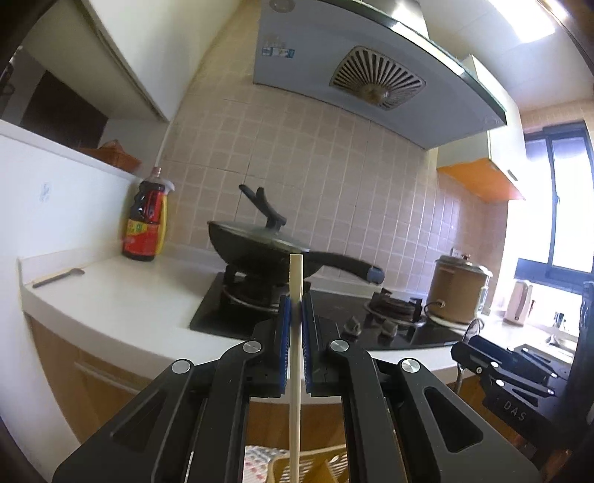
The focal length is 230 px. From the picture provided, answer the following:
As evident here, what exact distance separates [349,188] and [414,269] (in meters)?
0.51

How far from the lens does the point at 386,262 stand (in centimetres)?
96.5

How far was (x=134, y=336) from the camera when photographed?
0.24 metres

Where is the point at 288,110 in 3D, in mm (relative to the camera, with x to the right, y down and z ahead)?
(-33, -551, 811)

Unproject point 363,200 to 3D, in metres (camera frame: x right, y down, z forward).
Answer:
(0.281, -0.191, 0.914)

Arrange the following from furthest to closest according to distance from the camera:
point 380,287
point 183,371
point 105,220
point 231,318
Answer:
point 380,287 > point 105,220 > point 231,318 > point 183,371

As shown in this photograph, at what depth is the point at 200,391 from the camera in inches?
2.45

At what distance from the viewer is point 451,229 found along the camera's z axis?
3.426 ft

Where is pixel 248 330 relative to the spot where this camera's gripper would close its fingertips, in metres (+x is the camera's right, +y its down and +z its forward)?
(-0.084, 0.112, 0.243)

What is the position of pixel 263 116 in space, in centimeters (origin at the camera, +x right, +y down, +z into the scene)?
(-12.9, -51.3, 79.4)

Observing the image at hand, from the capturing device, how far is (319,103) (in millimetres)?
833

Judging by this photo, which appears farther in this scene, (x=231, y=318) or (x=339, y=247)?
(x=339, y=247)

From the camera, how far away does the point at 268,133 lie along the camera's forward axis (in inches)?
31.76

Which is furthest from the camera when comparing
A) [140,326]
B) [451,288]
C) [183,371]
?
[451,288]

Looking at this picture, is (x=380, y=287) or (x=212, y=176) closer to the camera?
(x=212, y=176)

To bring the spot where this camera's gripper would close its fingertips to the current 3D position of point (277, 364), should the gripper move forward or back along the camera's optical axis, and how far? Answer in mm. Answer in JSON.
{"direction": "back", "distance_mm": 57}

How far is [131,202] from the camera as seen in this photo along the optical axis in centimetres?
60.4

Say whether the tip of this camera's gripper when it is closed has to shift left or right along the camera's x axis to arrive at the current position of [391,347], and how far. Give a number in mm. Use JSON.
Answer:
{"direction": "right", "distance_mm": 199}

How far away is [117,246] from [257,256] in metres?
0.49

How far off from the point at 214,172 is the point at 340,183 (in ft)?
1.63

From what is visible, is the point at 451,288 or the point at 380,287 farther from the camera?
the point at 380,287

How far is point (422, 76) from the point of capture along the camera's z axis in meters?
0.52

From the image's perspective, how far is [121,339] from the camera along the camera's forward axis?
221mm

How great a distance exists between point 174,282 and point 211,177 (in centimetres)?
44.0

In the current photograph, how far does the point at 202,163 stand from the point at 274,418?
2.692 ft

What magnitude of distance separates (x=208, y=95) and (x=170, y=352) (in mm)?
923

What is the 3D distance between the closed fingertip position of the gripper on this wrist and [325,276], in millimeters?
782
